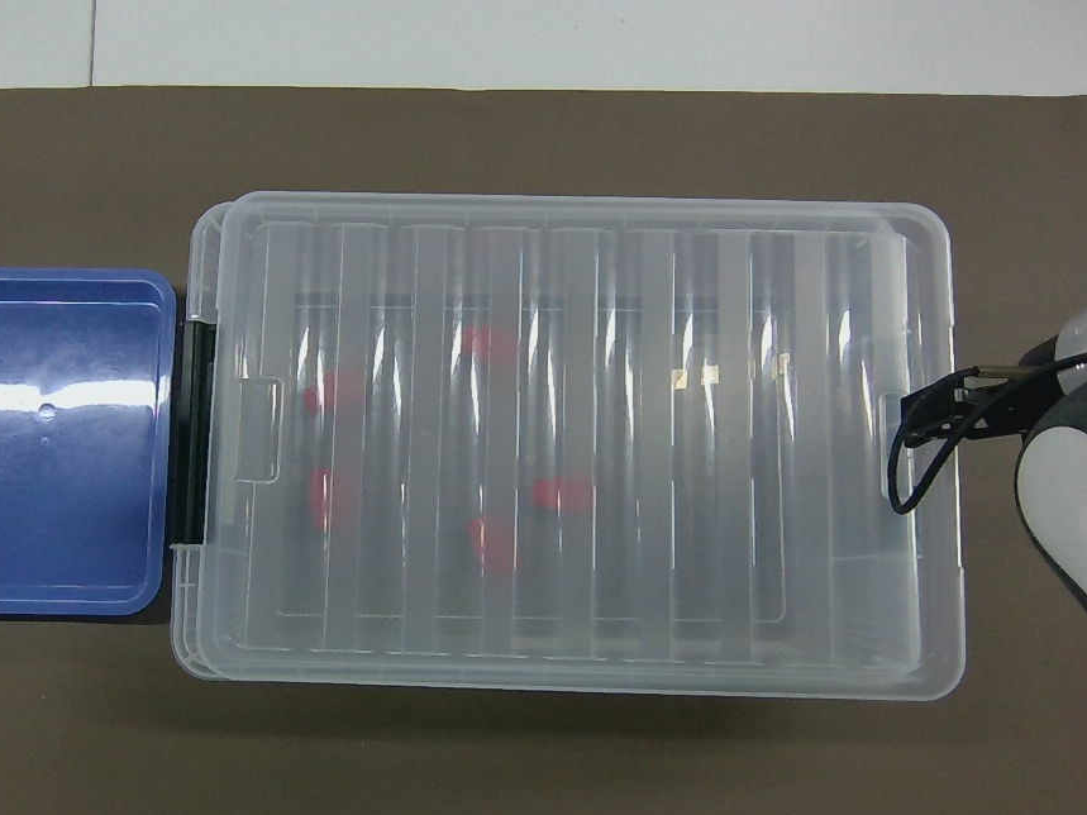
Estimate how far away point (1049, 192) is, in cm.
88.5
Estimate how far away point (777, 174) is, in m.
0.889
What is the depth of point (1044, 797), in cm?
81.6
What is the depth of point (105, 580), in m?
0.839
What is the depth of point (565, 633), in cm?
66.8
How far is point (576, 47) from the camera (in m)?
0.911
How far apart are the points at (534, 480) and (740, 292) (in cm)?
22.8
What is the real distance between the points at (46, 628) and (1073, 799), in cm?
98.8
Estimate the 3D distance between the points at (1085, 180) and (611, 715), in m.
0.726
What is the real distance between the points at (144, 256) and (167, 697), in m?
0.440
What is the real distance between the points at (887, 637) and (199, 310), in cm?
59.4
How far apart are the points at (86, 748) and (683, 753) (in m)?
0.565
